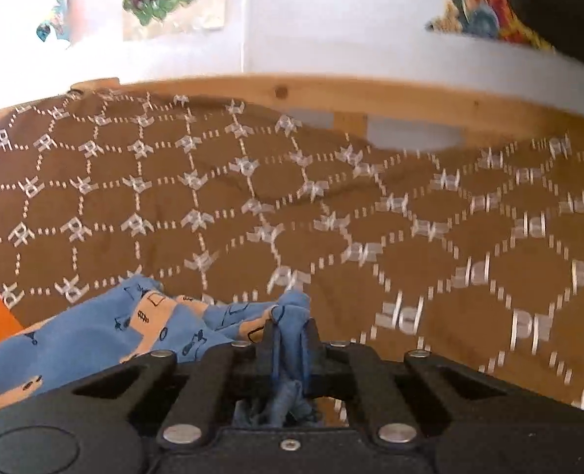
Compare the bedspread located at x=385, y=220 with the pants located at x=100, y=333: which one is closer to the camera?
pants
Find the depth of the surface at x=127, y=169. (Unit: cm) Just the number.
44.0
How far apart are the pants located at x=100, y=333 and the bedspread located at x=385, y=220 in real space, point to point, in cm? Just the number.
27.5
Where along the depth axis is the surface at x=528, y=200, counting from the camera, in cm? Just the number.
30.3
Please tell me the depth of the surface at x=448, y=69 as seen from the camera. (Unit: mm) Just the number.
472
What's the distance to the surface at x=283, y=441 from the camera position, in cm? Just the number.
5.4
